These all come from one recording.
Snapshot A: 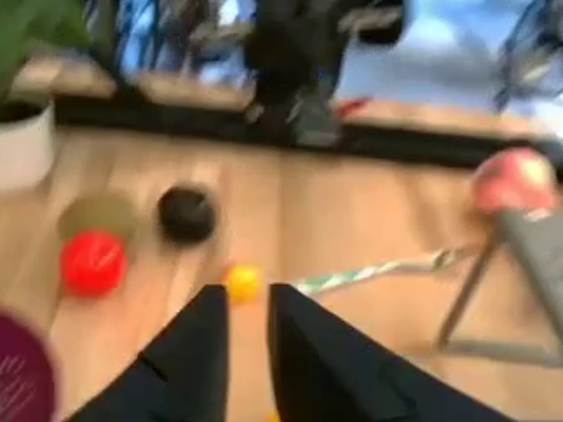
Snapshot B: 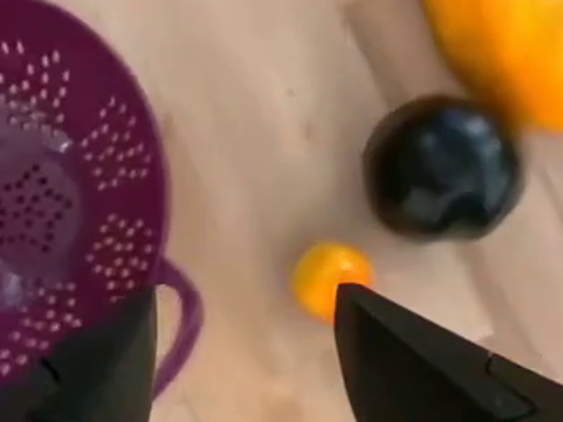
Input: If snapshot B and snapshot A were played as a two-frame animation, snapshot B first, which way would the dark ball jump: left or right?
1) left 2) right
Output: 1
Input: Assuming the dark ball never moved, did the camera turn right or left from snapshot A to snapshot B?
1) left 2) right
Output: 1
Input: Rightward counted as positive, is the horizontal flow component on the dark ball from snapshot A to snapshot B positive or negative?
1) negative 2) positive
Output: 2
